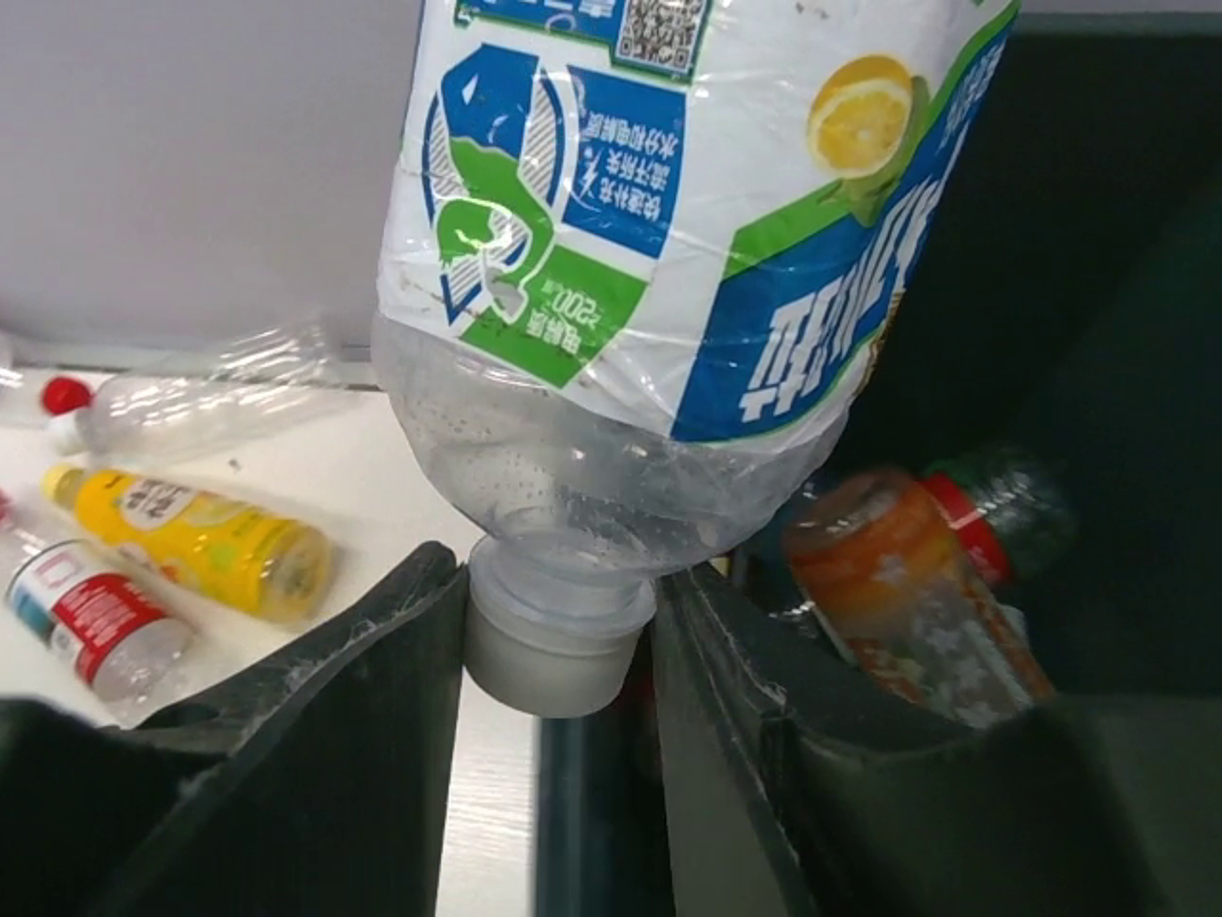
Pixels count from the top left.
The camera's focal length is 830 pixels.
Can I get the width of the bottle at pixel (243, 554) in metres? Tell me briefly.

Roughly 0.059 metres.

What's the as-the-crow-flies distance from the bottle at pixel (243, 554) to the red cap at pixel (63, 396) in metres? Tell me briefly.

~0.220 metres

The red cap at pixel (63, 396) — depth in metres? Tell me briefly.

Close to 0.598 metres.

